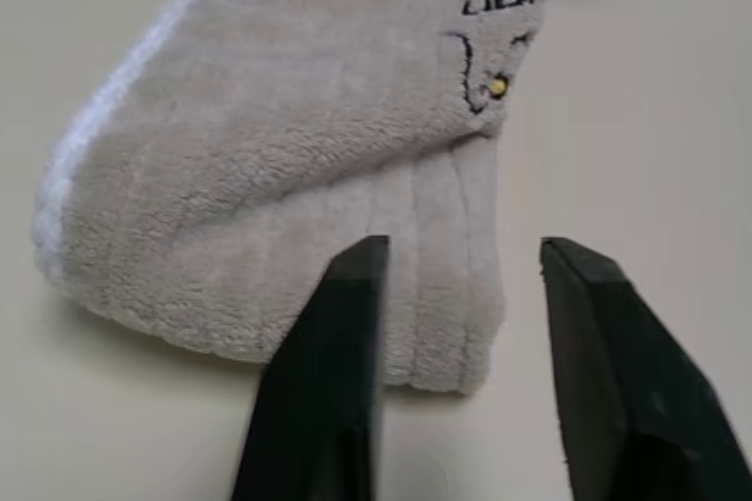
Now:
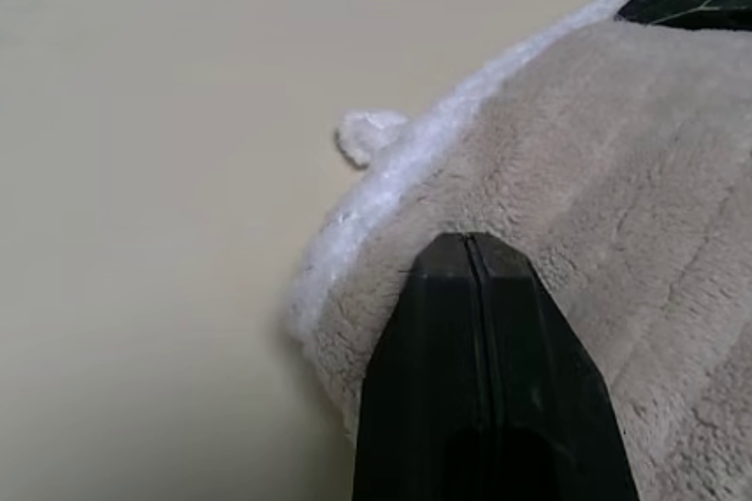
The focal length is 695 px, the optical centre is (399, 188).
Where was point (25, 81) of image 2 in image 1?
out of view
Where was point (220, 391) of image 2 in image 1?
out of view
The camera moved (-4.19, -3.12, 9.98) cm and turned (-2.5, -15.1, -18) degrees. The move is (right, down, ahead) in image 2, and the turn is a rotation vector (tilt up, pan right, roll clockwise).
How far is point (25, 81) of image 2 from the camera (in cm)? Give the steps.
Match in image 1: out of view, so can't triangulate
Depth ≈ 16.8 cm
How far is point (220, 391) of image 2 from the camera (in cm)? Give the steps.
Match in image 1: out of view, so can't triangulate
Depth ≈ 11.7 cm
